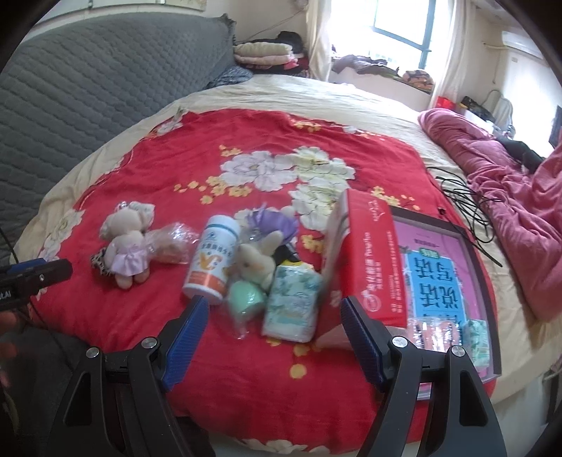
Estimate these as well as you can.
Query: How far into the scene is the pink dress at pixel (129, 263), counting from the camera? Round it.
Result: 9 in
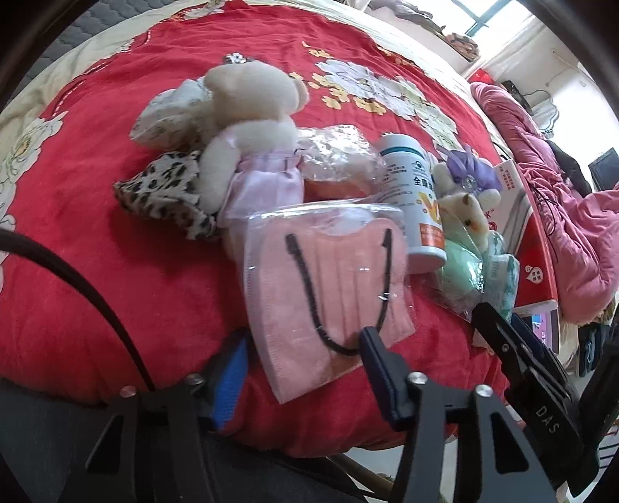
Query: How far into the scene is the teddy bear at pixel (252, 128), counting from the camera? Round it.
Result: 3 in
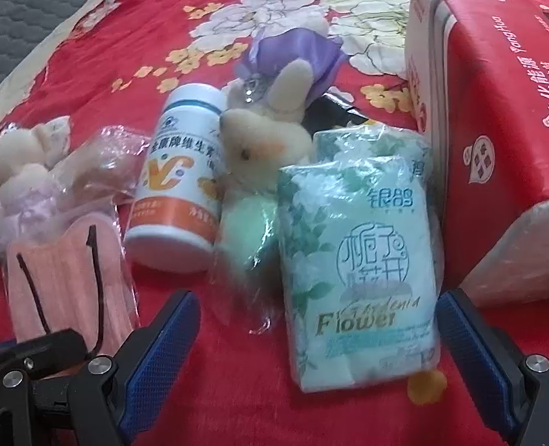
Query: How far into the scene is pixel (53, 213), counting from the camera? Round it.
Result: 7 in
